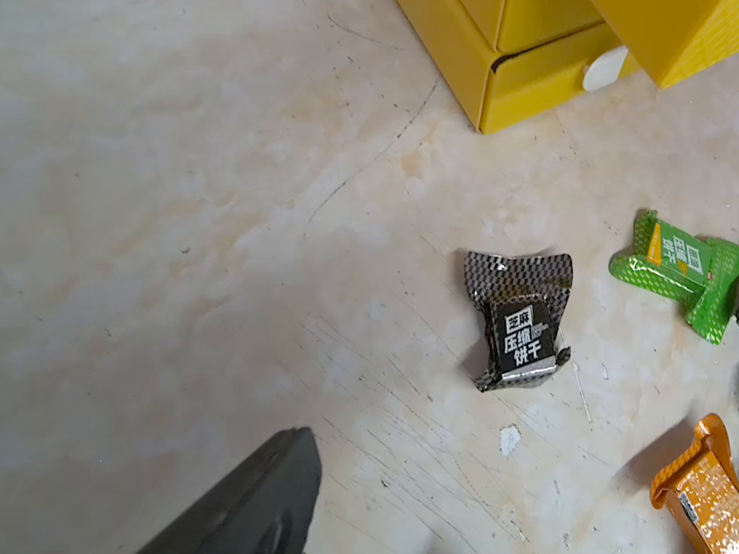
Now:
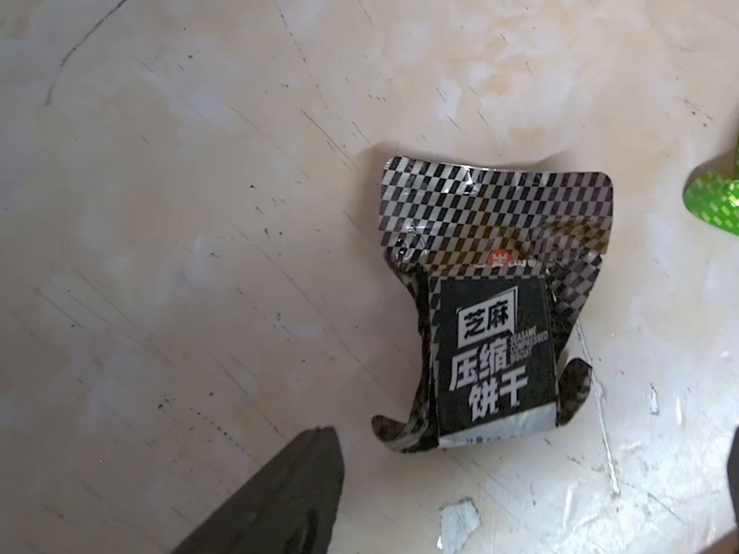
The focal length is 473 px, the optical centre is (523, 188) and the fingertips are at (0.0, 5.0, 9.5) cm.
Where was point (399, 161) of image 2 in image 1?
[470, 254]
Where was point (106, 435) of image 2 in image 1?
[334, 394]
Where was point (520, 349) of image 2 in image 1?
[536, 333]
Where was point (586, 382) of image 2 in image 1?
[569, 358]
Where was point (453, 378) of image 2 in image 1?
[505, 347]
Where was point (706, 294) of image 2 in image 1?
[625, 316]
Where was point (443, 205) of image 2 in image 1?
[492, 273]
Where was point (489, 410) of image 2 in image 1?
[524, 361]
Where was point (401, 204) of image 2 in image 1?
[473, 273]
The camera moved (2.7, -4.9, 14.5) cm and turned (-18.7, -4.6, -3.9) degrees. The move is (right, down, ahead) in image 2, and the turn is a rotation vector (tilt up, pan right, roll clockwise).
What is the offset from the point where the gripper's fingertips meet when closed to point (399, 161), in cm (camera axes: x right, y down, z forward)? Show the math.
Same point in image 1: (470, 254)
Lens distortion: small
With the camera's turn undone = (470, 254) rotated by (18.7, 4.6, 3.9) degrees = (509, 96)
Parallax in x = 509 - 399 = 110 px
Pixels from centre = 509 - 523 = -14 px
Depth = (focal length * move right - pixels from centre * move ahead) / parallax = (473 * 2.7 - (-14) * 14.5) / 110 = (1277.1 - (-203)) / 110 = 1480.1 / 110 = 13.5 cm
Right of the camera = (x - centre x) * depth / focal length = (399 - 523) * 13.5 / 473 = -3.5 cm
Down from the camera = (y - centre y) * depth / focal length = (161 - 188) * 13.5 / 473 = -0.8 cm
From the fingertips = (right, down, depth) - fingertips = (-3.5, -0.8, 13.5) - (0.0, 5.0, 9.5) = (-3.5, -5.8, 4.0) cm
Between the fingers? no
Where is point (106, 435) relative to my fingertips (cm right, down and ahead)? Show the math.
Same point in image 1: (334, 394)
Lens distortion: small
With the camera's turn undone = (334, 394) rotated by (18.7, 4.6, 3.9) degrees = (382, 215)
Parallax in x = 382 - 106 = 276 px
Pixels from centre = 382 - 523 = -141 px
Depth = (focal length * move right - pixels from centre * move ahead) / parallax = (473 * 2.7 - (-141) * 14.5) / 276 = (1277.1 - (-2044.5)) / 276 = 3321.6 / 276 = 12.0 cm
Right of the camera ~ -10.6 cm
Down from the camera ~ 5.9 cm
From the fingertips = (right, down, depth) - fingertips = (-10.6, 5.9, 12.0) - (0.0, 5.0, 9.5) = (-10.6, 0.9, 2.5) cm
Between the fingers? no
